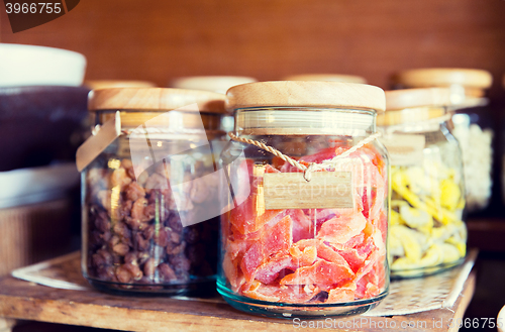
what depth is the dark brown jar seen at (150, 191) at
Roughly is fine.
47 cm
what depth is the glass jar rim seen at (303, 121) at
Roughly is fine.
43 cm
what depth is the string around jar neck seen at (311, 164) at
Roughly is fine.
42 cm
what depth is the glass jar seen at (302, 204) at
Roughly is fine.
42 cm
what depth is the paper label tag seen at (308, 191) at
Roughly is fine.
42 cm
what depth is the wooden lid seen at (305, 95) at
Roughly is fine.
42 cm
